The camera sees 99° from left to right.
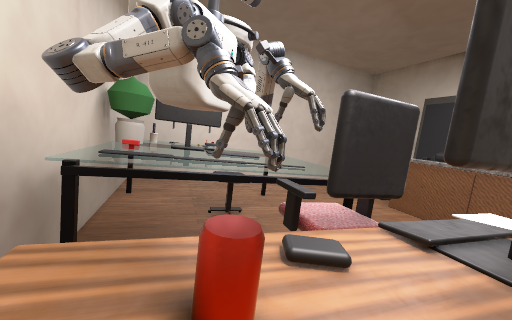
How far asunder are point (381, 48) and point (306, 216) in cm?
455.5

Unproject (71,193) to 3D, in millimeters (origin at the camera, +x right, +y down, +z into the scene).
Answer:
(-1002, 182, 1183)

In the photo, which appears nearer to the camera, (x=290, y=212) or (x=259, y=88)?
(x=259, y=88)

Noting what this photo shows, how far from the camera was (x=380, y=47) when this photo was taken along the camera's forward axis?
4292 mm

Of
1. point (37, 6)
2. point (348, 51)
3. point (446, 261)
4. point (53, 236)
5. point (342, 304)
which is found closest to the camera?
point (342, 304)

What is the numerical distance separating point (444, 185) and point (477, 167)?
3655mm

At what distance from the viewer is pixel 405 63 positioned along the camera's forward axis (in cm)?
489.8

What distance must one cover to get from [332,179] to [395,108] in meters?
0.474

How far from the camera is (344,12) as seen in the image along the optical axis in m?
3.319

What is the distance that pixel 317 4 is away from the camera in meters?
3.208

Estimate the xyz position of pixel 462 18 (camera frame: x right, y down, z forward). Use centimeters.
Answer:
(296.1, -202.9, 312.1)

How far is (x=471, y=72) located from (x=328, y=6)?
3.627 metres

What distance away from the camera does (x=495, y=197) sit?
2.673m

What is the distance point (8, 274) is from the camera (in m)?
0.302

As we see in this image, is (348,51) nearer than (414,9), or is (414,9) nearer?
(414,9)

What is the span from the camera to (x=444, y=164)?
3.180 metres

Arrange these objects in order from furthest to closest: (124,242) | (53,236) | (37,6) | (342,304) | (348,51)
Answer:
(348,51), (53,236), (37,6), (124,242), (342,304)

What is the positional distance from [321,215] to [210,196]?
224.0cm

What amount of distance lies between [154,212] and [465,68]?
2.633 meters

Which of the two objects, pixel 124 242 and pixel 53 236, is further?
pixel 53 236

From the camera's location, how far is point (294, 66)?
5039mm

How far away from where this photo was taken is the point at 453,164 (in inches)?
15.32

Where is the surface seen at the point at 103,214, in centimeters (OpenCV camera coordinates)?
(-154.8, 55.3, 221.1)
